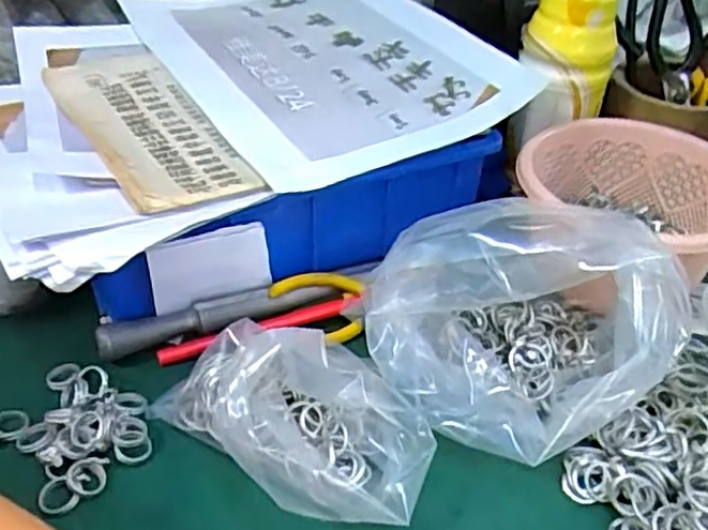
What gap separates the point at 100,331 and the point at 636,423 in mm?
312

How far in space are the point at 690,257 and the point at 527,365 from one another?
11.4 cm

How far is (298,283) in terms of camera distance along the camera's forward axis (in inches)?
18.36

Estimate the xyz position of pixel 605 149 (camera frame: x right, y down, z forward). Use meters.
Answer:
(0.183, -0.084, 0.518)

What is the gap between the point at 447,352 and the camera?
416 millimetres

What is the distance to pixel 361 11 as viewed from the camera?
608 mm

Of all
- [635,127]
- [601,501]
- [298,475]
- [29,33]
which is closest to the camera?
[298,475]

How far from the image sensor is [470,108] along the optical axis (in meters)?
0.481

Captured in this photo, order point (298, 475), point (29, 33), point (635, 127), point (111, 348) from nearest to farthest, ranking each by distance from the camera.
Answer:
point (298, 475)
point (111, 348)
point (635, 127)
point (29, 33)

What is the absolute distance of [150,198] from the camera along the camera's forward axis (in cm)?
40.3

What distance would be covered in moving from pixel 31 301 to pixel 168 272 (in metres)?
0.106

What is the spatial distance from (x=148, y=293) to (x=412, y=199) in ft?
0.620

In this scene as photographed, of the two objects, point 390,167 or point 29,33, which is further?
point 29,33

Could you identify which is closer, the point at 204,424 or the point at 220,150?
the point at 204,424

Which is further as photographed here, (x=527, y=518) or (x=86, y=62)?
(x=86, y=62)

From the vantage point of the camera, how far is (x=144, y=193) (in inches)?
15.90

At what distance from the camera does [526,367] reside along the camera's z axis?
0.416 m

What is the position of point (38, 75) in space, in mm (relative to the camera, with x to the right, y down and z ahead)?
(-228, -137, 523)

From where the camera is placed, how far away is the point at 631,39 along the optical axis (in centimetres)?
56.0

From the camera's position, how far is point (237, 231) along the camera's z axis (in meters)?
0.441

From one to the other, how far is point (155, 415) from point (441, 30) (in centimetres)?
36.7

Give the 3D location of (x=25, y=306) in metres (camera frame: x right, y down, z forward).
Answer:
(-0.215, 0.027, 0.471)

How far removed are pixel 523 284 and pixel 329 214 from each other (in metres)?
0.142
